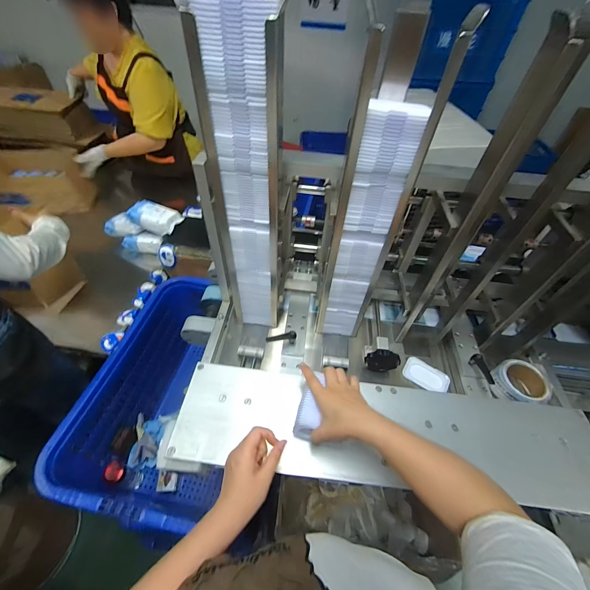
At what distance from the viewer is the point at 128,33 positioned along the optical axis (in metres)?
1.099

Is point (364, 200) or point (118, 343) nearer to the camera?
point (364, 200)

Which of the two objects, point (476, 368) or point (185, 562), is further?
point (476, 368)

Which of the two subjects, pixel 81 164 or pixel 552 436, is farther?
pixel 81 164

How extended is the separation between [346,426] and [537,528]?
0.745ft

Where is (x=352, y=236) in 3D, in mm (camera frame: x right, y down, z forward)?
(100, -101, 501)

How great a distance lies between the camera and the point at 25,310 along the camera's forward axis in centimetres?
89.8

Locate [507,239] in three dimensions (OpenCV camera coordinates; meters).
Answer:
(0.360, -0.095, 0.490)

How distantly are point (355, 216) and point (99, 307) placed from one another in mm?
1003

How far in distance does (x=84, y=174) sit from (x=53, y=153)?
0.447ft

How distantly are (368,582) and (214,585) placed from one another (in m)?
0.136

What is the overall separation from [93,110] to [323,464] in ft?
7.194

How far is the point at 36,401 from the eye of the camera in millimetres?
866

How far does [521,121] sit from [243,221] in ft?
1.321

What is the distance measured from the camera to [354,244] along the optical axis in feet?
1.675

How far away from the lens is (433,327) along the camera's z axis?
29.30 inches

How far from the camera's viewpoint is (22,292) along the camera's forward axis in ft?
2.887

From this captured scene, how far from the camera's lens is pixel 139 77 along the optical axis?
1127mm

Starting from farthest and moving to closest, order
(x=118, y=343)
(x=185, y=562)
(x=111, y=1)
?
1. (x=111, y=1)
2. (x=118, y=343)
3. (x=185, y=562)

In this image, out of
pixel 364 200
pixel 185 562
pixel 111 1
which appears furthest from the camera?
pixel 111 1

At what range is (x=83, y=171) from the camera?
122.5cm

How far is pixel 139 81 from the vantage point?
3.715ft

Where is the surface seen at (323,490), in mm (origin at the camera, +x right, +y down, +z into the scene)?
(116, 780, 1153)
